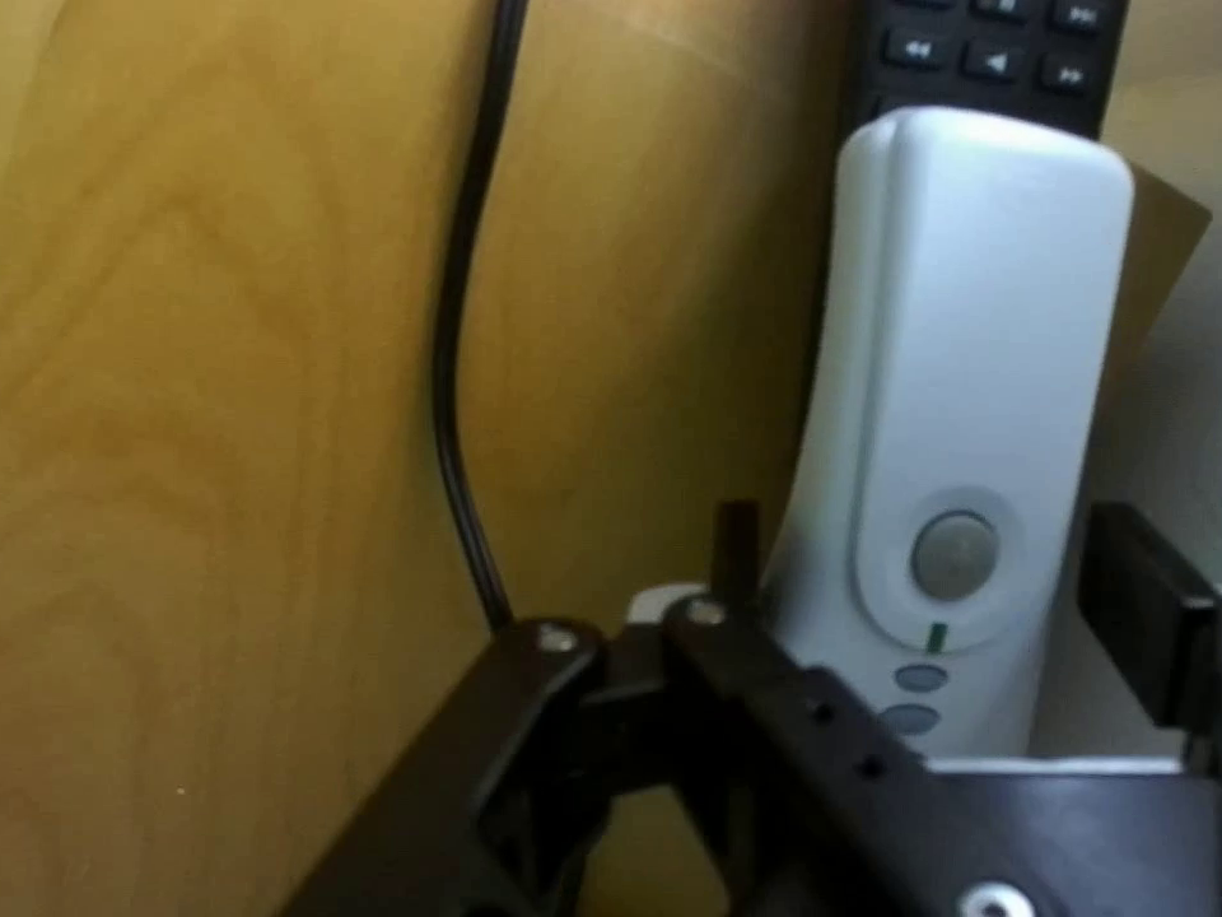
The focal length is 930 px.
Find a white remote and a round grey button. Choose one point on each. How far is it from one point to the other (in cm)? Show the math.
White remote: pixel (987, 333), depth ~ 14.7 cm
Round grey button: pixel (955, 555), depth ~ 15.3 cm
Gap across the image ~ 3.6 cm
Depth gap = 15.3 - 14.7 = 0.6 cm
Straight-line distance = sqrt(gap across the image**2 + depth gap**2) = sqrt(3.6**2 + 0.6**2) = 3.6 cm
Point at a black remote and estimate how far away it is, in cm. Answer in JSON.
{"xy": [993, 57], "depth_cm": 16.3}
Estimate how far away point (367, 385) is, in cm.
18.3
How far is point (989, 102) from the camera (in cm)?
16.6
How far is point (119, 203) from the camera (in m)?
0.166
